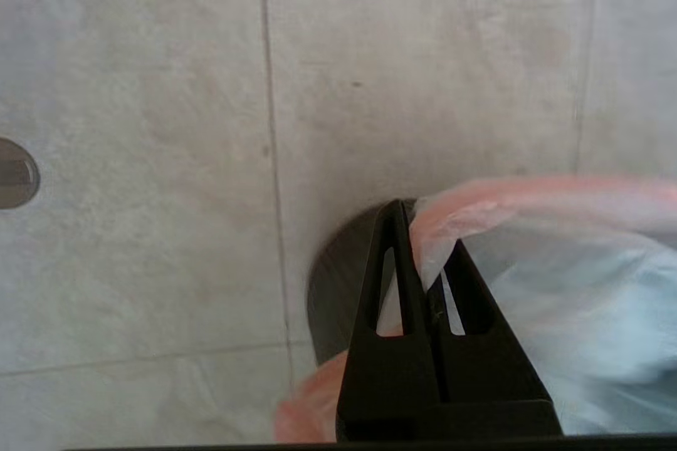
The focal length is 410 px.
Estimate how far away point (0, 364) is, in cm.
37.5
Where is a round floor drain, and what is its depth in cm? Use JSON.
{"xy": [4, 172], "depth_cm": 34.0}
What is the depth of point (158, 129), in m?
0.35
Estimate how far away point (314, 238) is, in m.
0.40
